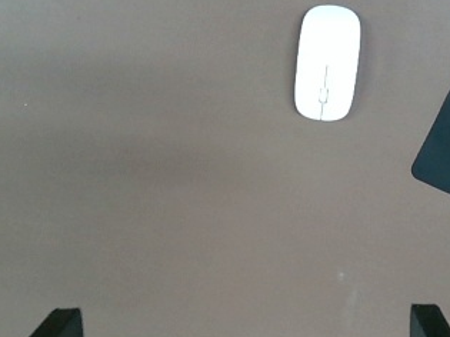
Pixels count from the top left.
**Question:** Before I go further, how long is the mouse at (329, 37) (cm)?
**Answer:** Best guess, 11.4 centimetres.

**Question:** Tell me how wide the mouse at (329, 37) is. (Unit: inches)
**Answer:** I'd say 2.3 inches.

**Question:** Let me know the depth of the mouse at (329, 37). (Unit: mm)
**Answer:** Estimated at 532 millimetres.

